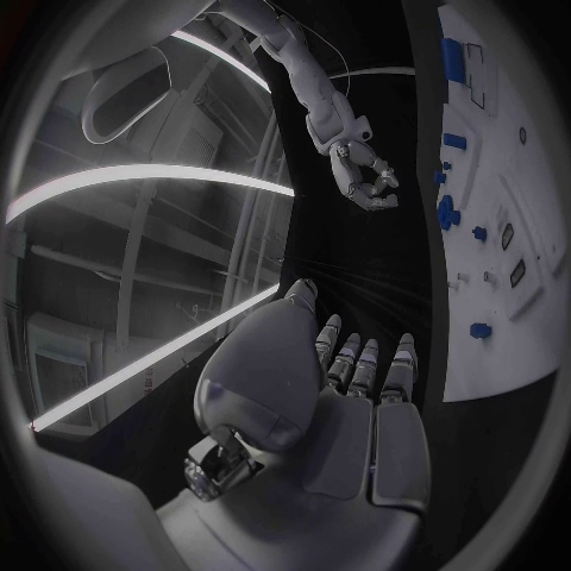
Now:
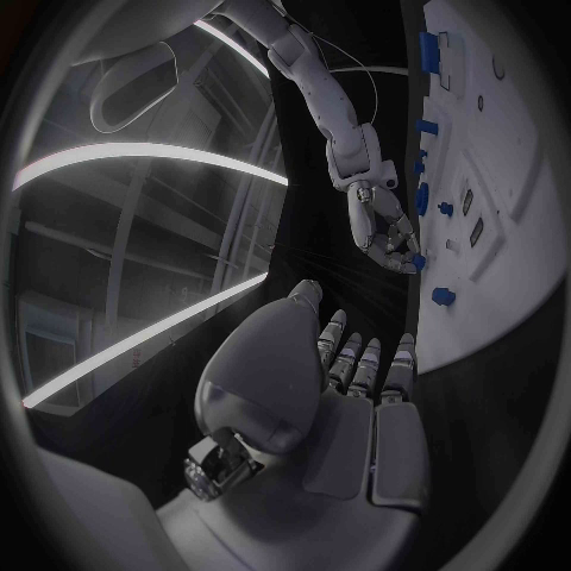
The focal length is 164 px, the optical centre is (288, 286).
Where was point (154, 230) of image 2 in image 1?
[162, 250]
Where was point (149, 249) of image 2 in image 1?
[158, 269]
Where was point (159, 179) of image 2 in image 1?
[165, 198]
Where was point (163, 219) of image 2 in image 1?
[171, 238]
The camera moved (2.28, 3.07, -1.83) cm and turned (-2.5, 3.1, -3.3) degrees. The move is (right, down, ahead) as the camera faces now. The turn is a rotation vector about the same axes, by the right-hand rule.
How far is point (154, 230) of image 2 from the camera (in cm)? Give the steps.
In image 1: (162, 250)
Lens distortion: too large to triangulate
Depth by eye: about 159.0 cm
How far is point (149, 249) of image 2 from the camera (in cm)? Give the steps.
In image 1: (158, 269)
Lens distortion: too large to triangulate
Depth by eye: about 159.6 cm
